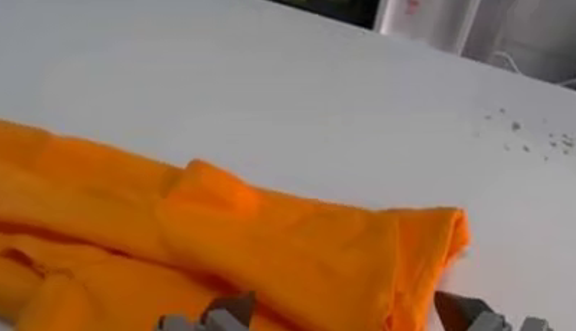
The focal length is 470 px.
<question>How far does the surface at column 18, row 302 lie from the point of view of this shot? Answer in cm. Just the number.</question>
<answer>25</answer>
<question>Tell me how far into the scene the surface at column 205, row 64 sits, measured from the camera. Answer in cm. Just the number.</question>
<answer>50</answer>
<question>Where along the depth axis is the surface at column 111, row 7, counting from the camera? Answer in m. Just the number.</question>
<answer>0.58</answer>
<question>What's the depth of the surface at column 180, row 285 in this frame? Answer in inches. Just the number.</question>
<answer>11</answer>
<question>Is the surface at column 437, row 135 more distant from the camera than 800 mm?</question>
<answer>no</answer>
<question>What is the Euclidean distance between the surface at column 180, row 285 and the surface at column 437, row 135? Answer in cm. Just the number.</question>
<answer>29</answer>
